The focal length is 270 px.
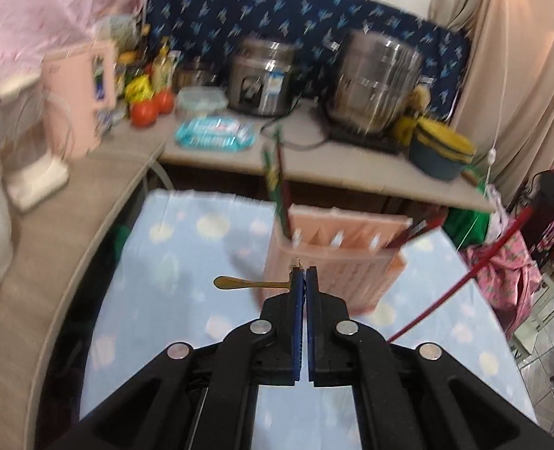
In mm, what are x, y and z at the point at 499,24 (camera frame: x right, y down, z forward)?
(933, -848, 583)

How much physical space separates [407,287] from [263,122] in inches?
25.87

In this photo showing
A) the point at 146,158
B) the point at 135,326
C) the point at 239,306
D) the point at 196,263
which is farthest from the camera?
the point at 146,158

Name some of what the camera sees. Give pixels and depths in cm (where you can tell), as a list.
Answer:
- small gold spoon [241, 282]
- side counter [56, 252]
- pink perforated utensil basket [339, 266]: 29.0 cm
- blue spotted tablecloth [182, 261]: 39.6 cm

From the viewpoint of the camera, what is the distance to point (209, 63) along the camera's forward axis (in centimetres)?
97.0

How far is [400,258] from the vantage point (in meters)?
0.351

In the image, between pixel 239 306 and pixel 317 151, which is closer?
pixel 239 306

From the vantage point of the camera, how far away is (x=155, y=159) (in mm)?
546

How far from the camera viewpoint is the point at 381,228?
0.351 metres

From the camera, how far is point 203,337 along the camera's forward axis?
1.035 feet

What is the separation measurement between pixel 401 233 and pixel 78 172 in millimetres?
595

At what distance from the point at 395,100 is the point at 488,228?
66.7cm

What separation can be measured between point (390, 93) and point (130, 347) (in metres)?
0.877

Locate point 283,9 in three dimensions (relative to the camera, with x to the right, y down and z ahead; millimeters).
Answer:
(0, -837, 801)

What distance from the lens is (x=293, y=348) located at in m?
0.075

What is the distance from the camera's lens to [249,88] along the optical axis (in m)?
0.766

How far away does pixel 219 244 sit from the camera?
0.441 m

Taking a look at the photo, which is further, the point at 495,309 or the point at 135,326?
the point at 495,309
